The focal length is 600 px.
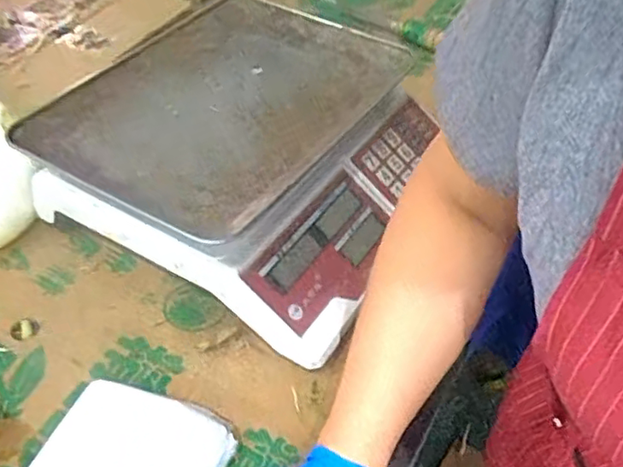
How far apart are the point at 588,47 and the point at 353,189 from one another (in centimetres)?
32.6

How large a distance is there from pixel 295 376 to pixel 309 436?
0.05 meters

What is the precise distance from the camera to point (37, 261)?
1.867 ft

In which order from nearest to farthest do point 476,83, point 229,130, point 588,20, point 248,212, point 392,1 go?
point 588,20
point 476,83
point 248,212
point 229,130
point 392,1

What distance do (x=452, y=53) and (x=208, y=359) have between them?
300mm

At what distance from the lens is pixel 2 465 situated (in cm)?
43.1

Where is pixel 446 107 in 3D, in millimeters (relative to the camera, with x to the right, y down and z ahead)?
(81, -74, 370)

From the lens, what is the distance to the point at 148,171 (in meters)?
0.51

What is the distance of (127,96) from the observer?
1.874 feet

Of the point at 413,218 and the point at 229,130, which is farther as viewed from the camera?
the point at 229,130

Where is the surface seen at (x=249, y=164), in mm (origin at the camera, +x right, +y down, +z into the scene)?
(-53, -57, 520)

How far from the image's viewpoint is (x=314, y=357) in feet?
1.56

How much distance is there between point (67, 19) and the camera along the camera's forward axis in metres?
0.85

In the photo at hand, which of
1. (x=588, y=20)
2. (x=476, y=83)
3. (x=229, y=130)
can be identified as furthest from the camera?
(x=229, y=130)

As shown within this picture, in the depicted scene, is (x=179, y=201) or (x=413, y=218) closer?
(x=413, y=218)

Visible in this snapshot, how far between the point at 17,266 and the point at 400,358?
0.38 meters

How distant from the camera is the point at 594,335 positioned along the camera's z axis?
262mm

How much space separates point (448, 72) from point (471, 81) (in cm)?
3.1

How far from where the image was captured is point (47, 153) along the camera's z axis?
0.51 m

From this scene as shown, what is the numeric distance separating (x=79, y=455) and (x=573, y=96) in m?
0.40

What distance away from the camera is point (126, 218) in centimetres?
49.7

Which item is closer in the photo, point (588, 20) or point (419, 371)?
point (588, 20)

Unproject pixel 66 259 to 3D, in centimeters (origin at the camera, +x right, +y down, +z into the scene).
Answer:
(-23.1, 2.6, 57.4)
